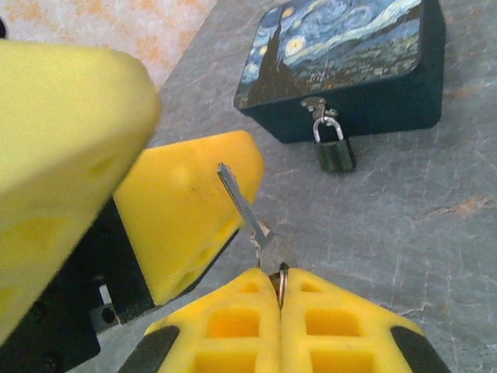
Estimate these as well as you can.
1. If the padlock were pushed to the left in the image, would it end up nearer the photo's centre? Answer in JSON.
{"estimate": "yes"}
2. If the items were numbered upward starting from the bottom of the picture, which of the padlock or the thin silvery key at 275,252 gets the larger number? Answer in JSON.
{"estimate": "the padlock"}
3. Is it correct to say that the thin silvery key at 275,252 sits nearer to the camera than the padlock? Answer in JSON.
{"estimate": "yes"}
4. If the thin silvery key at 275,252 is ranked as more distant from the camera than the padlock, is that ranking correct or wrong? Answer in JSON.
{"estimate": "wrong"}
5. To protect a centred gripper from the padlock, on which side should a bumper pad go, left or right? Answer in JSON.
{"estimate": "right"}
